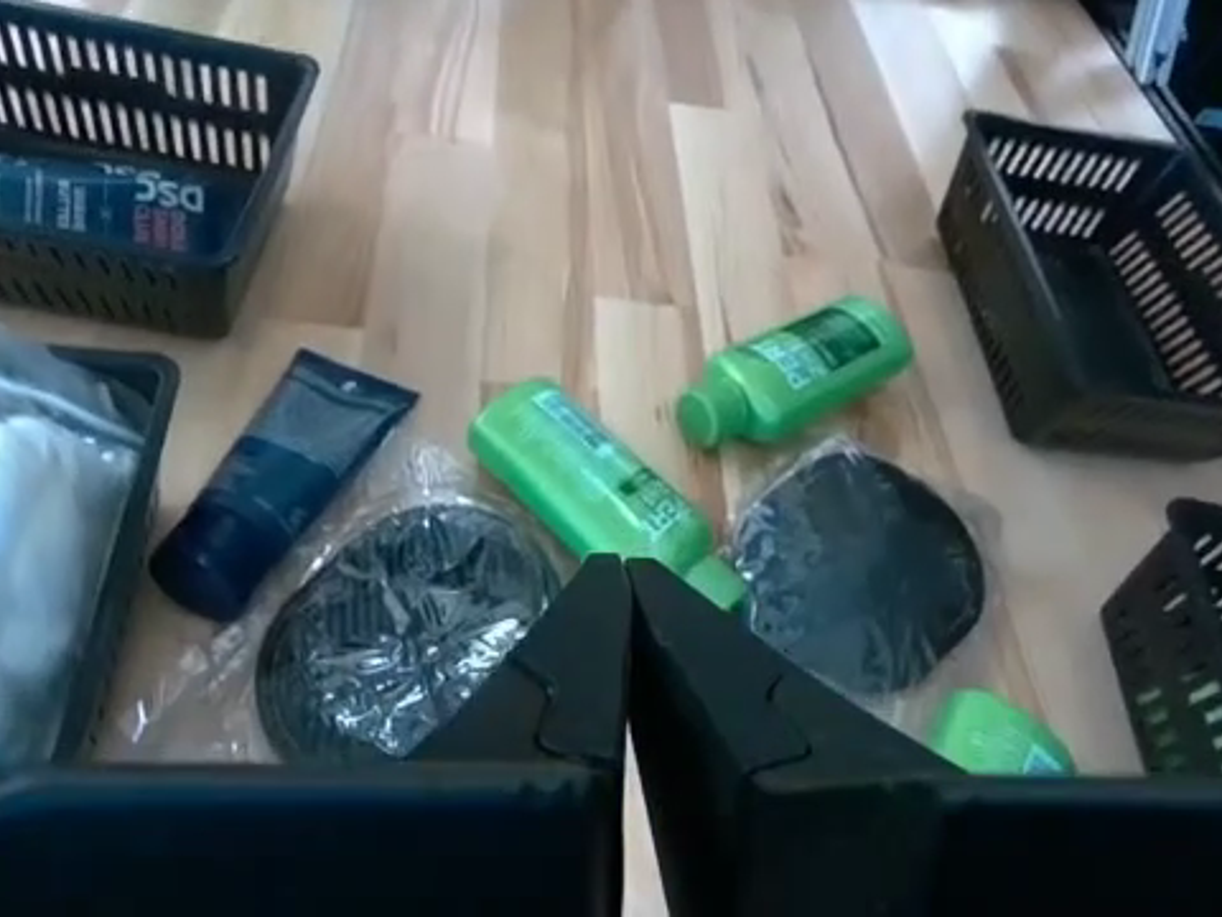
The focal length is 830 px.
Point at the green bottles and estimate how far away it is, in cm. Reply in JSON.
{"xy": [591, 477], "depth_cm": 25.4}
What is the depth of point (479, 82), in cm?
40.1
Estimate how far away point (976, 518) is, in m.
0.30
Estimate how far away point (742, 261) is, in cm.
36.1
